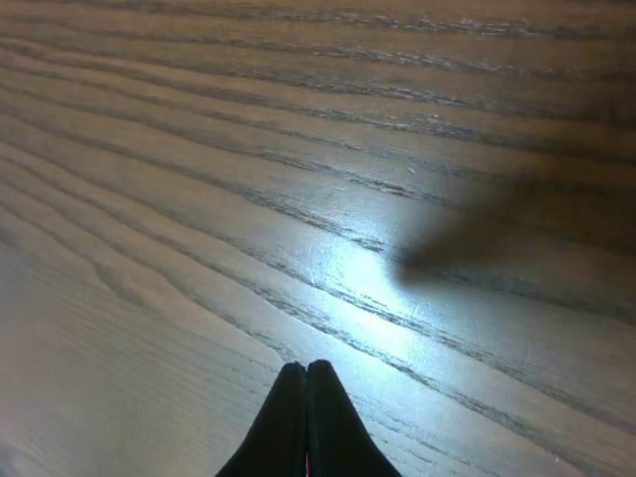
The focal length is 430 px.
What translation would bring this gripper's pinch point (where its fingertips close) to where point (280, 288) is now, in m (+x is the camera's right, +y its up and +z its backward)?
(-0.007, 0.020, -0.034)

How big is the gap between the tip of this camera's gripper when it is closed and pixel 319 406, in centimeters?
2.5

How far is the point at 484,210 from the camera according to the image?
9.3cm

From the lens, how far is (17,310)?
22.5 centimetres

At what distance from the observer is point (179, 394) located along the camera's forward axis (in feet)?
0.579

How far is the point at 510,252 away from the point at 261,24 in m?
0.077

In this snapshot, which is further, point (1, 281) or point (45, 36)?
point (1, 281)

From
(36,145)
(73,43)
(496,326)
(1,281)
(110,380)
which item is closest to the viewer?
(496,326)

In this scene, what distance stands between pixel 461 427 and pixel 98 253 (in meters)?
0.144

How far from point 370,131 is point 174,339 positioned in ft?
0.374

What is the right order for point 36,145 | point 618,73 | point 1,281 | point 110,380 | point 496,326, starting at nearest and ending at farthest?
1. point 618,73
2. point 496,326
3. point 36,145
4. point 110,380
5. point 1,281

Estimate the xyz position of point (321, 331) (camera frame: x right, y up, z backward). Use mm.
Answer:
(1, -28, -127)

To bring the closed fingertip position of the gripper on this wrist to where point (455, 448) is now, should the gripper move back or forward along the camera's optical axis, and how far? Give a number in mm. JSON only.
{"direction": "forward", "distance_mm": 24}

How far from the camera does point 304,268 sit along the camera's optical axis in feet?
0.399

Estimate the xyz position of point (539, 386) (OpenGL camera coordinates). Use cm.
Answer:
(5.1, -3.4, -10.1)

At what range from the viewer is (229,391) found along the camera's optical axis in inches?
6.27

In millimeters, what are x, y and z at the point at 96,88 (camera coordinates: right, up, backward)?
(-72, 49, -136)

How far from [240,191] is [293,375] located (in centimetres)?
5.8

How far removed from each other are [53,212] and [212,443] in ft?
0.383

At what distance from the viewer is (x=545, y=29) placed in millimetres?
77

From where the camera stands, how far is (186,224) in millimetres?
138

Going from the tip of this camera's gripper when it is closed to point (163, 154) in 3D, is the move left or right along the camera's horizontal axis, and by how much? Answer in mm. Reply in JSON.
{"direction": "left", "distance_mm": 44}

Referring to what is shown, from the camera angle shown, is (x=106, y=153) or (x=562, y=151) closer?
(x=562, y=151)

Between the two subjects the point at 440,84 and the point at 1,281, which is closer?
the point at 440,84

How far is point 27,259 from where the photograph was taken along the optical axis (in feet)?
0.655

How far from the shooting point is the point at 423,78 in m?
0.089
